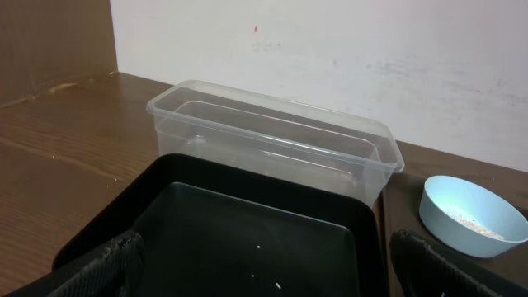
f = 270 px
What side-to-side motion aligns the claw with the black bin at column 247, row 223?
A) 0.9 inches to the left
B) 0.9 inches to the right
A
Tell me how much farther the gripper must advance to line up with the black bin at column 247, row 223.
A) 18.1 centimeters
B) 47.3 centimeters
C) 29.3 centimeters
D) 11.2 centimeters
A
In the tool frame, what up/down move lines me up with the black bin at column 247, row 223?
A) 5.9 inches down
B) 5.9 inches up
A
